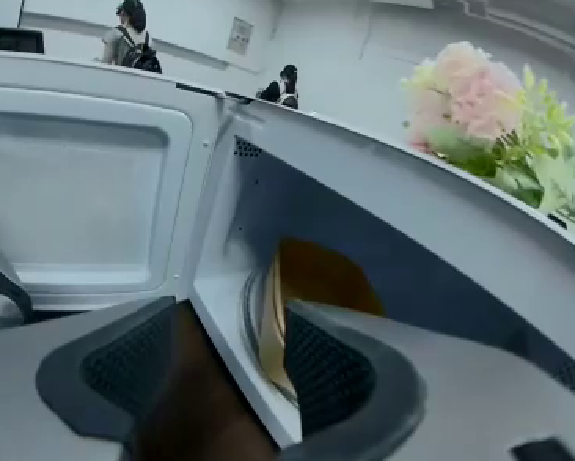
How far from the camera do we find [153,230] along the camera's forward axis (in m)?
0.202

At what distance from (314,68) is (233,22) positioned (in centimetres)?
150.9

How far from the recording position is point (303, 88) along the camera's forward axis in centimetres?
336.5

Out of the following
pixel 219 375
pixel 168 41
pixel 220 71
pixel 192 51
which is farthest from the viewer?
pixel 220 71

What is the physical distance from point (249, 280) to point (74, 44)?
3.613 m

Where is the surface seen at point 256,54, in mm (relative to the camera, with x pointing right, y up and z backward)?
(-426, 3071, -3455)

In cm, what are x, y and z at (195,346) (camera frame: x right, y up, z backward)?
(-9.6, -13.3, -24.5)

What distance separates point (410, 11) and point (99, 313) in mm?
3931

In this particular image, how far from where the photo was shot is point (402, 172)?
10.2cm

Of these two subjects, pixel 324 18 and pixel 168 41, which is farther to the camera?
pixel 324 18

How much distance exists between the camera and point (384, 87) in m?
2.746

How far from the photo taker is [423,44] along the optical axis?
231.2 cm

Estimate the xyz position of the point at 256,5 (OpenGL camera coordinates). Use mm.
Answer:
(-329, 3651, -2843)

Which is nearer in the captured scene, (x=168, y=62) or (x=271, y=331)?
(x=271, y=331)

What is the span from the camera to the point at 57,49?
1.483 meters

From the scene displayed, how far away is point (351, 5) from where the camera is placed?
2.596 m

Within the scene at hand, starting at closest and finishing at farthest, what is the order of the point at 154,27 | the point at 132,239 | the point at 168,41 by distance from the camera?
the point at 132,239, the point at 154,27, the point at 168,41

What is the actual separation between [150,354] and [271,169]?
223mm

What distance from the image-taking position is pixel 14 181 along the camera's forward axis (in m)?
0.105

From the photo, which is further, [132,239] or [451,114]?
[132,239]

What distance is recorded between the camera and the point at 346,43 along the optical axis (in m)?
2.825

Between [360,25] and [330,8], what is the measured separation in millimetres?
649

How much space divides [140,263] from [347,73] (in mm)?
3674
